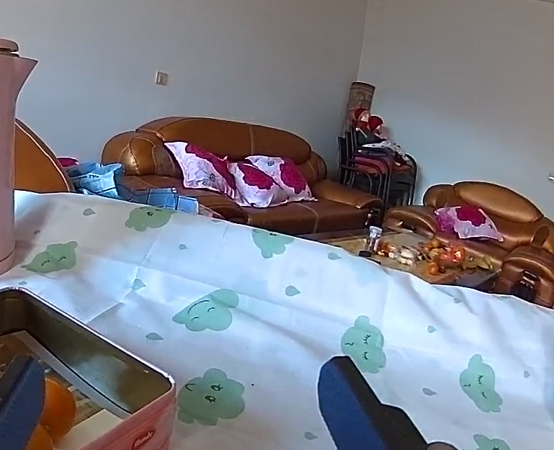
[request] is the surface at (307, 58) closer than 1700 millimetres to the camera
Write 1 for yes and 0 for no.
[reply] 0
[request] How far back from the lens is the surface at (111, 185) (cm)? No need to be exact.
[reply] 136
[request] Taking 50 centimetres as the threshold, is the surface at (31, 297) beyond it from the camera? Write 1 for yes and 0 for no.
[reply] 0
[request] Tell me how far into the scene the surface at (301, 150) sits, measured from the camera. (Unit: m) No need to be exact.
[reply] 3.76
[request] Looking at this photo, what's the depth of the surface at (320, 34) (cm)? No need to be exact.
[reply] 407
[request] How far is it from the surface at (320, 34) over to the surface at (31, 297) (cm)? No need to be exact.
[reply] 431
